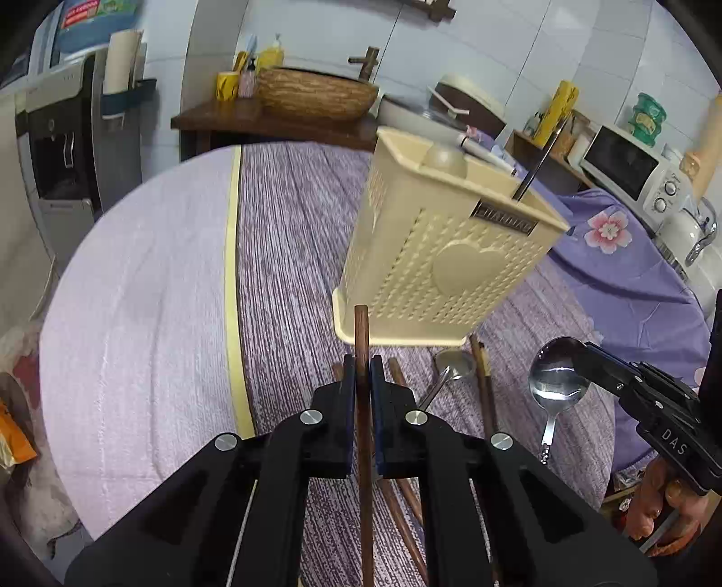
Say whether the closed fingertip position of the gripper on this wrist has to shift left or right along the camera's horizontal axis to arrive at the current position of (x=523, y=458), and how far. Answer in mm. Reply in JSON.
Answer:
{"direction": "right", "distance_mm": 43}

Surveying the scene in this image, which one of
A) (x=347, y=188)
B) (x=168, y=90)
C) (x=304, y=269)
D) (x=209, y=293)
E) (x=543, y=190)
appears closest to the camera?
(x=209, y=293)

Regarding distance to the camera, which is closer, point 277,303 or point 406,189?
point 406,189

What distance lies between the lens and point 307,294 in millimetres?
250

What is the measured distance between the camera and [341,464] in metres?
0.06

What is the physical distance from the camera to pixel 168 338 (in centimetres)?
17.7

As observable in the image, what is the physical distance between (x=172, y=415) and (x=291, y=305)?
13.5cm

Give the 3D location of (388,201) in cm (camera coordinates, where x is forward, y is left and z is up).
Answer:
(13.9, -1.4, 4.7)

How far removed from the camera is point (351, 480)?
0.15 metres

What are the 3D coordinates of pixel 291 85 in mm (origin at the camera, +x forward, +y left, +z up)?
(560, 180, 537)

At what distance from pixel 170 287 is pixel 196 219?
4.11 inches

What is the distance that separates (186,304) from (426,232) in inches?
7.76

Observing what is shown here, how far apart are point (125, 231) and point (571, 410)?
0.56 metres

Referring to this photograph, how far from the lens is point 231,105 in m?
0.67

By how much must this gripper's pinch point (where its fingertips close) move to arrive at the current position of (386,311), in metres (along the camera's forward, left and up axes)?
(0.074, -0.019, 0.020)

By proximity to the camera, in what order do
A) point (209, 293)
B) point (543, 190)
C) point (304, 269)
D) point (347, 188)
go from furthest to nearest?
point (543, 190) > point (347, 188) > point (304, 269) > point (209, 293)

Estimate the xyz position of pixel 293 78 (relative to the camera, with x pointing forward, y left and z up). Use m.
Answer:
(0.544, 0.172, 0.547)

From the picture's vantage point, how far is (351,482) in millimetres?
152

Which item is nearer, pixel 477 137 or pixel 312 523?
pixel 312 523

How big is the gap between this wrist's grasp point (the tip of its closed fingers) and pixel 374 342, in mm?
103

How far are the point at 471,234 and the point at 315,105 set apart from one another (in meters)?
0.68

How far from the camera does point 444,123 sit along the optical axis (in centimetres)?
65.5

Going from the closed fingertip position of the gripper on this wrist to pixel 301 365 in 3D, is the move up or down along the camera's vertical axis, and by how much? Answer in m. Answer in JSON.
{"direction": "down", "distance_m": 0.021}

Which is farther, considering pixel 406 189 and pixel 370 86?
pixel 370 86

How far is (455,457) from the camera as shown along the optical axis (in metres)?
0.06

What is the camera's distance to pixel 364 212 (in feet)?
0.59

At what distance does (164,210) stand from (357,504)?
0.36 metres
